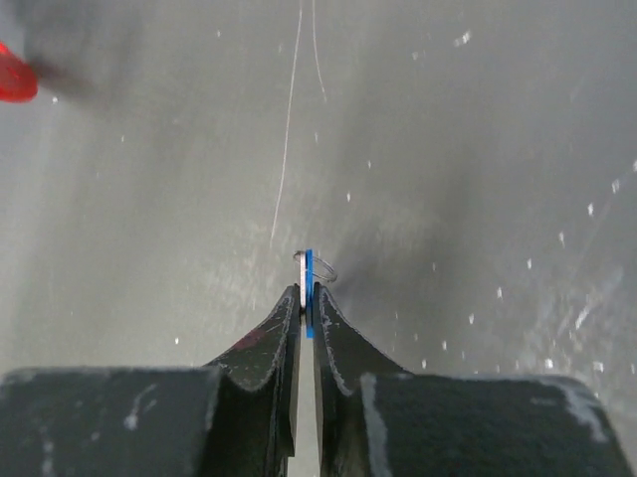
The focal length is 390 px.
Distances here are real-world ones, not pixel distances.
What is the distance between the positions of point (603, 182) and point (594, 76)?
38mm

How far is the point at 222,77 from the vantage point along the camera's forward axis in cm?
19.4

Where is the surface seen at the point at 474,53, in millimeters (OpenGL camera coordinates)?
(61, 74, -151)

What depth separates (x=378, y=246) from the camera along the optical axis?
0.167 metres

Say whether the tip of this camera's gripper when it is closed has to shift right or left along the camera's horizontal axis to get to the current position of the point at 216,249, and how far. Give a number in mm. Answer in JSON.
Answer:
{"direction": "left", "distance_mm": 48}

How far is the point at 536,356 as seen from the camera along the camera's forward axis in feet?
0.479

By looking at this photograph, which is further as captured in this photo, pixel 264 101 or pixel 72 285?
pixel 72 285

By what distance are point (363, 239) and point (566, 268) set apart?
77 mm

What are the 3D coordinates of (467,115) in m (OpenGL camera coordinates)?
(0.059, 0.050, -0.153)

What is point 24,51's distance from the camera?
248 mm

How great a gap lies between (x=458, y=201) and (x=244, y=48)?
0.125m

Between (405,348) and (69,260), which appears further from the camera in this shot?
(69,260)

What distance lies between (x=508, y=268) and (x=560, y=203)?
0.030 m

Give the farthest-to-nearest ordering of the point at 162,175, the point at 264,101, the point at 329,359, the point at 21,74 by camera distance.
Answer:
the point at 21,74, the point at 162,175, the point at 264,101, the point at 329,359

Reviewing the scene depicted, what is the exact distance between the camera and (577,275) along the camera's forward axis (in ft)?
0.461

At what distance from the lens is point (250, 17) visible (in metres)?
0.187

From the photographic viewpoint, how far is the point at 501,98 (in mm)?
148

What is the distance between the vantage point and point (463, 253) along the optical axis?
0.508 feet

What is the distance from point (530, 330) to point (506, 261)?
1.07 inches

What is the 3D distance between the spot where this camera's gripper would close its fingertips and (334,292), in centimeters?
2.8

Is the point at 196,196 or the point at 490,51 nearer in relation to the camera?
the point at 490,51

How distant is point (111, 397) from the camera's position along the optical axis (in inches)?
1.26

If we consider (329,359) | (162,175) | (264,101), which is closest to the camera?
(329,359)

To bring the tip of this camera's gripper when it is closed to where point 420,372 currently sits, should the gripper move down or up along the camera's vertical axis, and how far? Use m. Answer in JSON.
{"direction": "down", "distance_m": 0.034}

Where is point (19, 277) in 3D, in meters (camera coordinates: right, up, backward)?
(-0.199, -0.024, -0.257)

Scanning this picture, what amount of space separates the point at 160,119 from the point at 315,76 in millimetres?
90

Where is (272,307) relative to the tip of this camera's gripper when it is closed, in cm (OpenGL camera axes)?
(-1.8, -1.1, -3.8)
